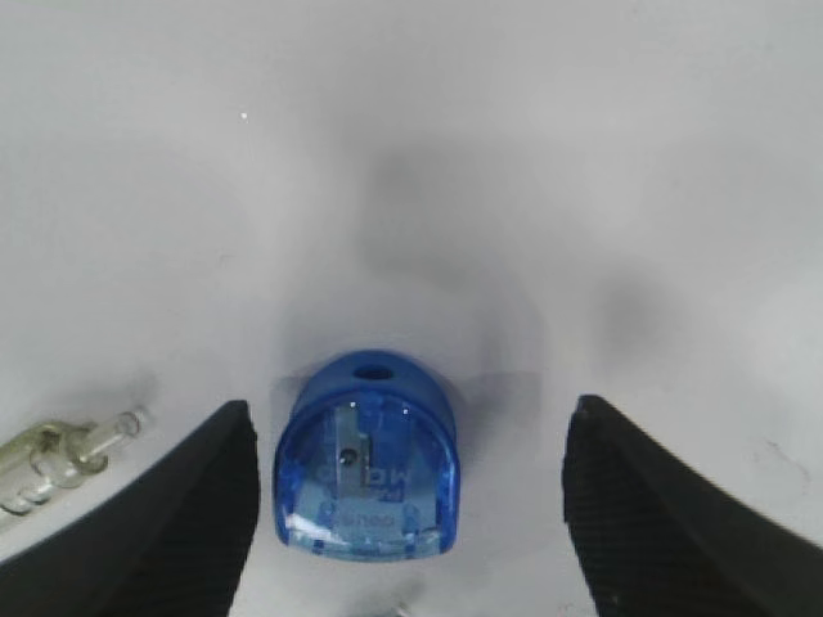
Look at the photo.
Aiming the tool tip at the blue translucent dome-shaped pencil sharpener at (x=367, y=468) without moving forward requires 8 millimetres left and 8 millimetres down.
The blue translucent dome-shaped pencil sharpener at (x=367, y=468) is at a depth of 120 millimetres.
